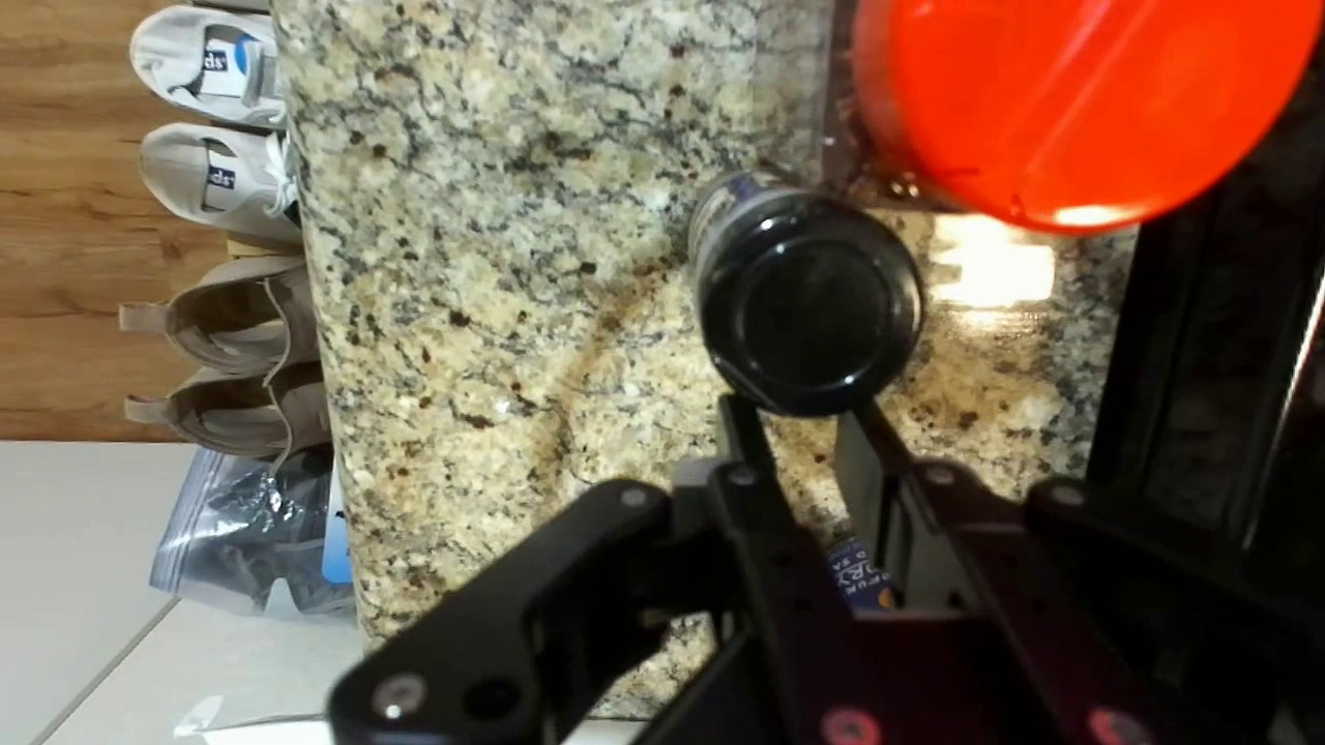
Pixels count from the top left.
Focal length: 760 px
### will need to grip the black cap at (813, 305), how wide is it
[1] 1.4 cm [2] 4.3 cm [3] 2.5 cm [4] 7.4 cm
[2]

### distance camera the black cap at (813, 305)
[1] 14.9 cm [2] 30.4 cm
[1]

